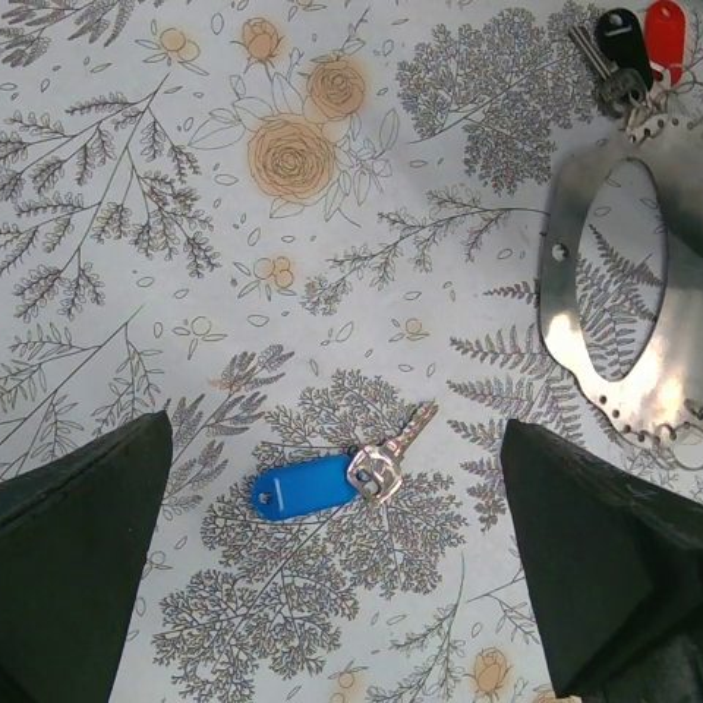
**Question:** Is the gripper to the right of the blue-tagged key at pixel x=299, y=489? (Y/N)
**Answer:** Y

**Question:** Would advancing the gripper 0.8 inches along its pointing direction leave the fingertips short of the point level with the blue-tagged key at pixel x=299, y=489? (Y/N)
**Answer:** Y

